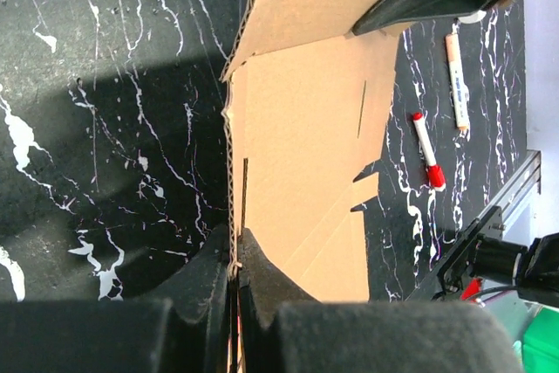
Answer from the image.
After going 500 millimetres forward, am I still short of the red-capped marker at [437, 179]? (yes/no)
No
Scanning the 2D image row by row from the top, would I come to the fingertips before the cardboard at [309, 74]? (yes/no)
No.
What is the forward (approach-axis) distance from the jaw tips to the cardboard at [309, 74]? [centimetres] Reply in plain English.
Looking down the gripper's axis, the fingertips are behind the cardboard at [309, 74] by 9.2 centimetres.
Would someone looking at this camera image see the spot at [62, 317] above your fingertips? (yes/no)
No.
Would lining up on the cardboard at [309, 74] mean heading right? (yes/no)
Yes
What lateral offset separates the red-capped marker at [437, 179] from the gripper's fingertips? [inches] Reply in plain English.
The left-right offset of the red-capped marker at [437, 179] with respect to the end effector is 9.6 inches right.
